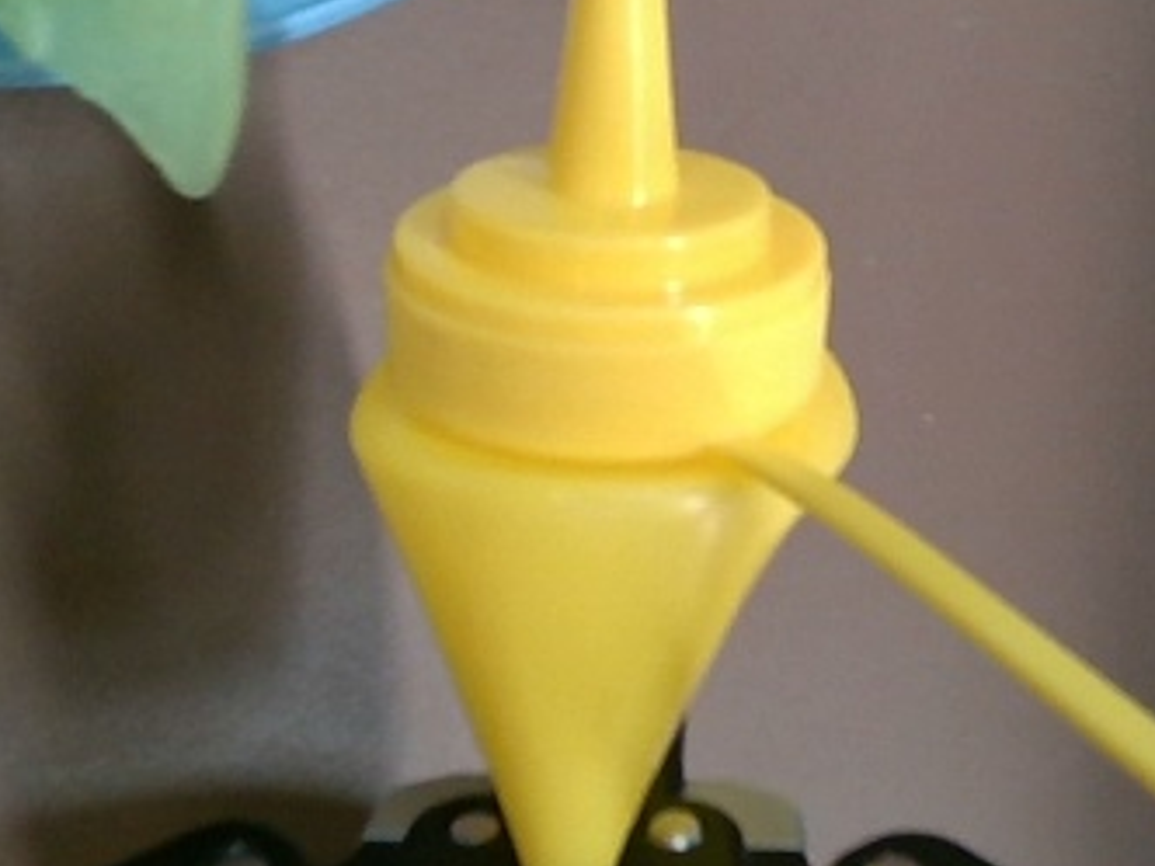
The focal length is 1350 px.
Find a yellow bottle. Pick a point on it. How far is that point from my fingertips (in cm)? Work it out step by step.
Where the fingertips would meet: at (616, 732), depth ~ 16.4 cm
Yellow bottle: at (607, 304), depth ~ 10.5 cm
Forward = object depth - fingertip depth = 10.5 - 16.4 = -5.9 cm
Right of the fingertips ~ 0.3 cm
Down from the fingertips ~ -5.5 cm
Straight-line distance = sqrt(forward**2 + right**2 + down**2) = sqrt((-5.9)**2 + 0.3**2 + (-5.5)**2) = 8.1 cm
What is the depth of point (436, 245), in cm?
11.3
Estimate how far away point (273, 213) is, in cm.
19.4
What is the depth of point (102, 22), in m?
0.110
